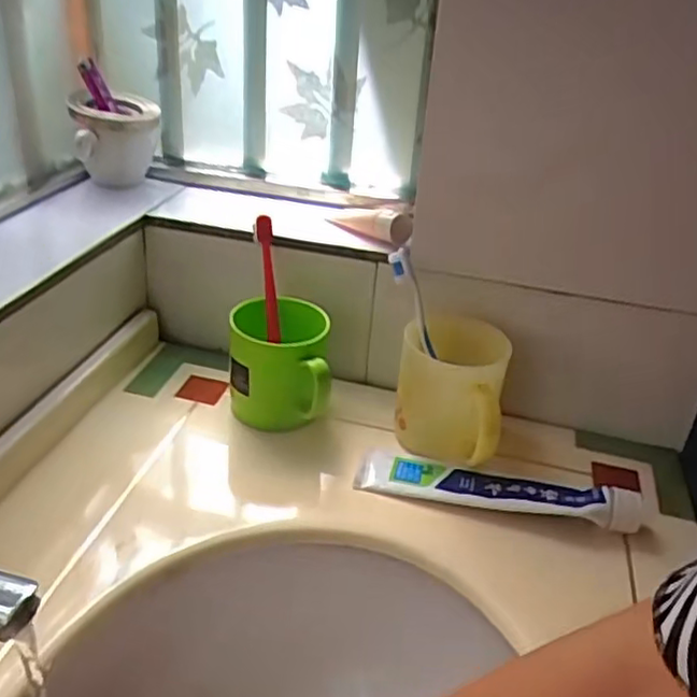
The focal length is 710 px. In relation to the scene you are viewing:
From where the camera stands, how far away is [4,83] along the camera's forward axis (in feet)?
2.04

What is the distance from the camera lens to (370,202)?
28.77 inches

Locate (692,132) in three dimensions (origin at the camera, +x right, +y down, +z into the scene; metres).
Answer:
(0.336, -0.211, 0.697)

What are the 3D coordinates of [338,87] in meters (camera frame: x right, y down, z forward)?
(-0.010, -0.247, 0.674)

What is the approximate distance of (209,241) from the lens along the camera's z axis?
2.180 ft

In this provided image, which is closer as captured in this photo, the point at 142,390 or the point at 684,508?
the point at 684,508

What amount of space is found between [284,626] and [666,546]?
29.6 cm

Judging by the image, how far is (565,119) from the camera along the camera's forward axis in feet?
2.39

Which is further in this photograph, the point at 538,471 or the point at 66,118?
the point at 66,118

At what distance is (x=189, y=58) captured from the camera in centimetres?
69.5

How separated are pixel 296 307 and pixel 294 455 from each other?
13.3 cm

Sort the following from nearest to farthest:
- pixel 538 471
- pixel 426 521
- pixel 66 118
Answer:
pixel 426 521, pixel 538 471, pixel 66 118

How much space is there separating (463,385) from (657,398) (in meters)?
0.21

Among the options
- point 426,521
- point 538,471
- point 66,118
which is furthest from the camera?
point 66,118

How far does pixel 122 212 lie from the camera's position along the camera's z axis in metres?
0.73

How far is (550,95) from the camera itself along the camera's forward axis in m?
0.66

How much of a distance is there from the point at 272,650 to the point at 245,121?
0.49m

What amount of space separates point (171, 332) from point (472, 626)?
0.40 meters

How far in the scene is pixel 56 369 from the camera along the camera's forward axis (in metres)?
0.70

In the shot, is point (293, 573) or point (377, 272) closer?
point (293, 573)

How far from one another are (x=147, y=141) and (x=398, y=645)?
521 mm

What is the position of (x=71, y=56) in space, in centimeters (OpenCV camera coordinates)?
(-26.4, -27.8, 67.9)

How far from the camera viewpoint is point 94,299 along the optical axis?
696 mm
